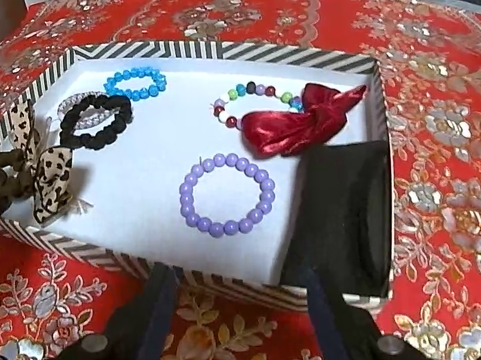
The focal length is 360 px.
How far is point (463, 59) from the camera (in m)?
0.358
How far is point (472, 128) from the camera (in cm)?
27.7
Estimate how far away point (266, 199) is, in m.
0.239
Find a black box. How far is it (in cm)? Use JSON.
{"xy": [342, 217], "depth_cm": 18.5}
